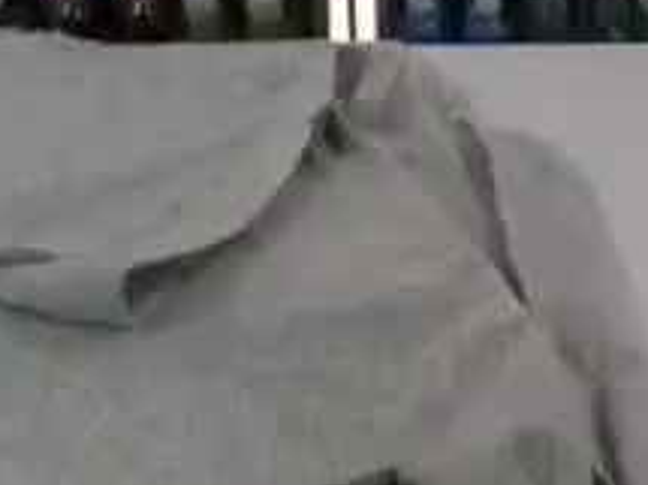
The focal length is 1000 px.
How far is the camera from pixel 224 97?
0.412 meters

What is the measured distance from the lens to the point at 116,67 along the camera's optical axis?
443mm

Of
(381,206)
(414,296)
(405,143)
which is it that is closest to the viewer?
(414,296)

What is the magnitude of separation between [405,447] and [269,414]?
0.035m

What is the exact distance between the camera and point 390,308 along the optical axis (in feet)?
0.944

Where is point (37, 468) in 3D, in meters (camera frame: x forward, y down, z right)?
(0.242, 0.051, -0.062)

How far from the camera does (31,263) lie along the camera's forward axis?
0.310 metres

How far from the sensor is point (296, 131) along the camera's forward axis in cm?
38.4

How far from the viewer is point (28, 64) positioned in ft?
1.467

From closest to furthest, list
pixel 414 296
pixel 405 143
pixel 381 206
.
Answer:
pixel 414 296
pixel 381 206
pixel 405 143

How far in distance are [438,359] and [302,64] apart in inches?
8.09

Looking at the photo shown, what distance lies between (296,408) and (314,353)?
2.1cm

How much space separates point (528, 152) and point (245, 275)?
119 mm

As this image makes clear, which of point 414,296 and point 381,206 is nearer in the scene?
point 414,296

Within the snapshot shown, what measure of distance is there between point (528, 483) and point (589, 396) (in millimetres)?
45

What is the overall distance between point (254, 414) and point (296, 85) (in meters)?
0.199

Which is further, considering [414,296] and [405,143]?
[405,143]

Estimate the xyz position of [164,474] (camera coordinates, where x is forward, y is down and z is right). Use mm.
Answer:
(238, 52, -34)

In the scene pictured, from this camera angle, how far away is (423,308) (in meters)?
0.287

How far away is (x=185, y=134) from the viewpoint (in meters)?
0.387

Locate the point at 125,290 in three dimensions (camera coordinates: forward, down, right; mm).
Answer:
(299, 14, -53)

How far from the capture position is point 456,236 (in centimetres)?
32.1
